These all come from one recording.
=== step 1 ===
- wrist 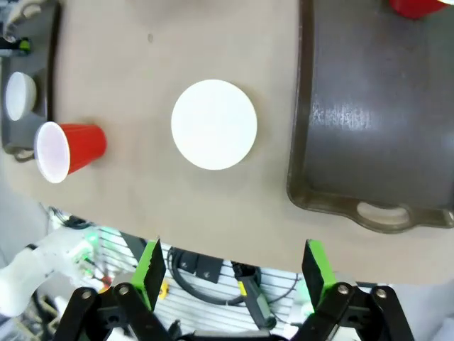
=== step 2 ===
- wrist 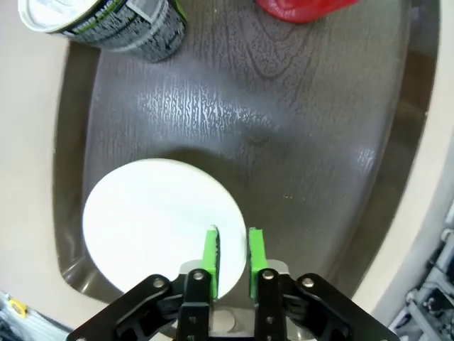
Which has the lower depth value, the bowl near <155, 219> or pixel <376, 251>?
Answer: The bowl near <155, 219>
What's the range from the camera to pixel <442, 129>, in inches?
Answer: 7.3 in
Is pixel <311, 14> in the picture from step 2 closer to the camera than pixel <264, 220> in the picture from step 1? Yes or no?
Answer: Yes
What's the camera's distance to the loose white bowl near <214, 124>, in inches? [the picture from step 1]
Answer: 12.4 in
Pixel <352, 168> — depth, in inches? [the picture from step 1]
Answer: 12.6 in
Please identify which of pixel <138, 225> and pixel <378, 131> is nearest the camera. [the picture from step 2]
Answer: Pixel <138, 225>
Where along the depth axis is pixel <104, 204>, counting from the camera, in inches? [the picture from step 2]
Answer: 5.6 in
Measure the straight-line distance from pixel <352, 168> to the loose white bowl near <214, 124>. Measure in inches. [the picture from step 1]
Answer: 7.6 in
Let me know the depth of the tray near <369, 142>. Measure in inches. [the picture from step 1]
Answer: 11.9 in
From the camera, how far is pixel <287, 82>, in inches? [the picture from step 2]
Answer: 6.9 in
